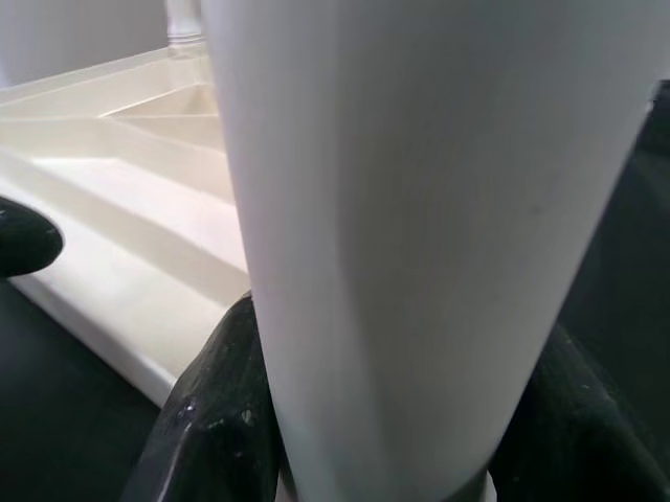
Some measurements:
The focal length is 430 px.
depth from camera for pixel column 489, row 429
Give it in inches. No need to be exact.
About 2 inches from the camera.
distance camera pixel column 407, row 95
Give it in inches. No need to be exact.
Somewhere near 2 inches.
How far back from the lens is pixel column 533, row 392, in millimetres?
It's roughly 60 millimetres from the lens.
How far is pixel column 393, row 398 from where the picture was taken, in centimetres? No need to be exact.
Depth: 5 centimetres.
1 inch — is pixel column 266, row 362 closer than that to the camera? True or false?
false
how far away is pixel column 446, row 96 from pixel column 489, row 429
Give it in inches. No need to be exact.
I get 2 inches.
